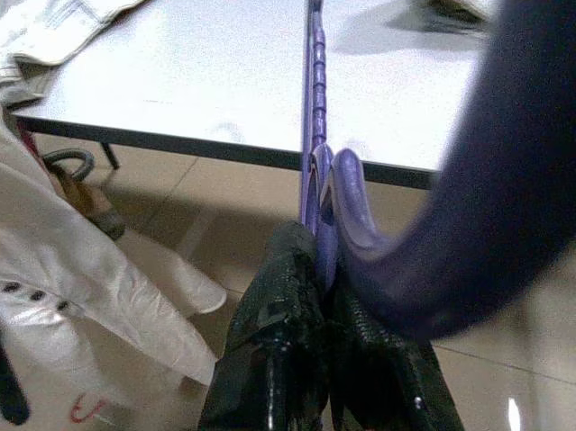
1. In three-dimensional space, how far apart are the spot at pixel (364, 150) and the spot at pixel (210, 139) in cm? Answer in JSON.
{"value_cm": 10.9}
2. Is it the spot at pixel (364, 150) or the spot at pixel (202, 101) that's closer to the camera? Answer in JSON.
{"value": "spot at pixel (364, 150)"}
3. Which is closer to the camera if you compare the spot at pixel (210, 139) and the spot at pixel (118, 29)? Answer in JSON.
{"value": "spot at pixel (210, 139)"}
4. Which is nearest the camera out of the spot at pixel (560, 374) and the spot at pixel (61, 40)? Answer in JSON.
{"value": "spot at pixel (61, 40)"}
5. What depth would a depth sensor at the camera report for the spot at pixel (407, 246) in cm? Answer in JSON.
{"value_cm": 6.5}
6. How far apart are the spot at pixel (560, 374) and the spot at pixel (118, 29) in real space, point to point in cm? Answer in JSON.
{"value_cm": 101.8}
